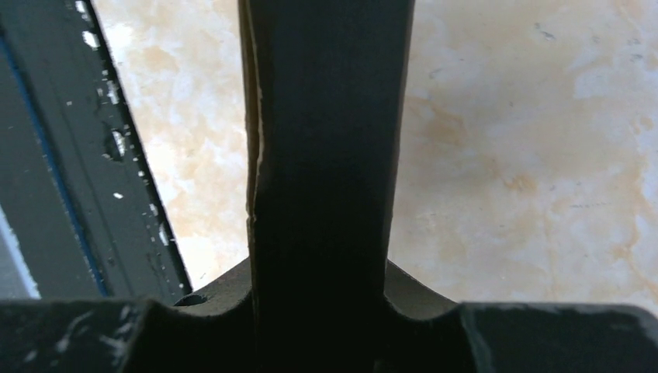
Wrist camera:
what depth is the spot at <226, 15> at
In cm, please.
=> 18.2
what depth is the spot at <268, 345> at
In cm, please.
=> 7.7
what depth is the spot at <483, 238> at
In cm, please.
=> 18.1
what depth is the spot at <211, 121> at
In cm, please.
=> 19.7
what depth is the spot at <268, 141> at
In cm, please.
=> 6.1
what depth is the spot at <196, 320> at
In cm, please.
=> 4.3
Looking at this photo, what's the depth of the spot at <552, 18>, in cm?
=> 15.3
